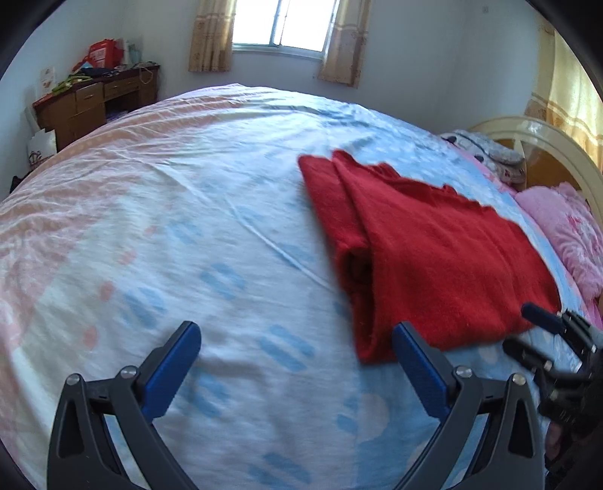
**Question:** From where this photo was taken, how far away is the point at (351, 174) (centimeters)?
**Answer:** Looks like 21.8 centimeters.

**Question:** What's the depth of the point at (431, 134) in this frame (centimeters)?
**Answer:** It's roughly 106.2 centimeters from the lens.

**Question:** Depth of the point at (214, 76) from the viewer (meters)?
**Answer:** It's about 1.520 meters away.

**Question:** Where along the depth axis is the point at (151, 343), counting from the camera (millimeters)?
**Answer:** I'd estimate 99 millimeters.

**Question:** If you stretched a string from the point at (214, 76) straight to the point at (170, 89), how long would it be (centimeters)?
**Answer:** Just about 45.1 centimeters.

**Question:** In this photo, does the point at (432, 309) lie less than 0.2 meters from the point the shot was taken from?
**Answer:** Yes

